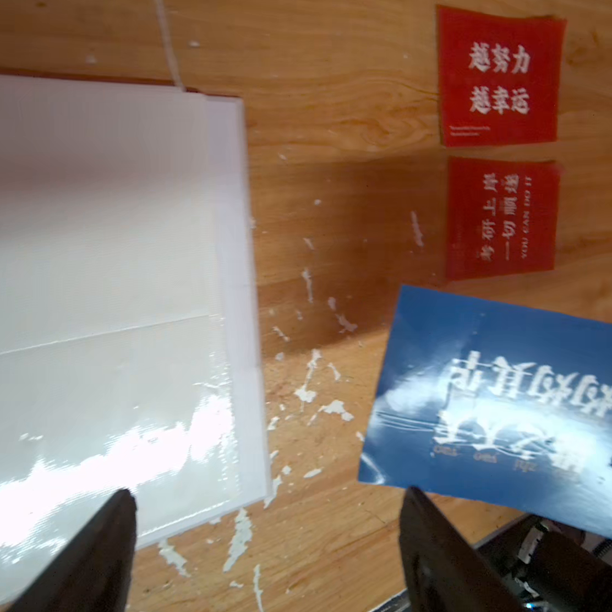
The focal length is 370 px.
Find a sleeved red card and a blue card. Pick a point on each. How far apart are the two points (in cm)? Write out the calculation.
Sleeved red card: pixel (498, 55), depth ~ 30.7 cm
Blue card: pixel (516, 394), depth ~ 18.8 cm
Gap across the image ~ 24.6 cm
Depth gap = 30.7 - 18.8 = 11.9 cm
Distance = sqrt(gap across the image**2 + depth gap**2) = sqrt(24.6**2 + 11.9**2) = 27.3 cm
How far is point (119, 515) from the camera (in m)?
0.087
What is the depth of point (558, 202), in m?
0.367
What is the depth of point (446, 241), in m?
0.307
